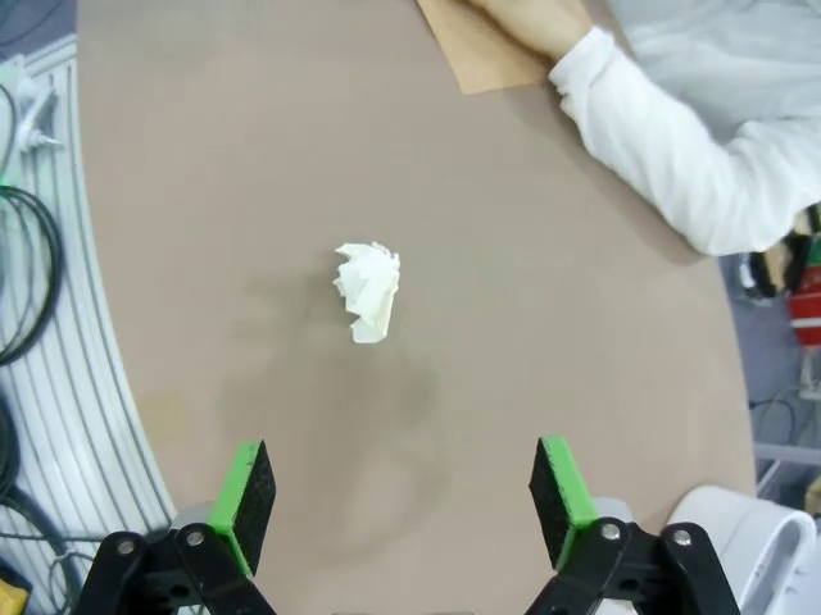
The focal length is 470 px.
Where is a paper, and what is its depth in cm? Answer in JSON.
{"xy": [366, 282], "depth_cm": 32.3}
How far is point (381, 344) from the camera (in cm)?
36.3
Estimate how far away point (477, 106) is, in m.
0.39
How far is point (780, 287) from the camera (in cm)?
151.0
